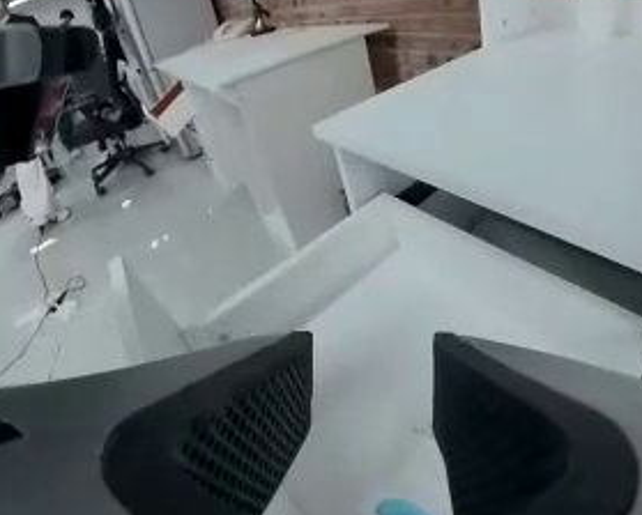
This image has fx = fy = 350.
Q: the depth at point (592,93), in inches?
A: 11.0 in
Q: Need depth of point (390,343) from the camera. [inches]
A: 15.4 in
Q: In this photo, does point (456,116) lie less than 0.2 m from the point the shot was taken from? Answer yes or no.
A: no
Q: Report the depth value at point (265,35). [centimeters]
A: 134.4 cm
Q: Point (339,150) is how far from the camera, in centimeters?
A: 41.0 cm
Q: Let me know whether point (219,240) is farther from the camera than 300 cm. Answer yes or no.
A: no
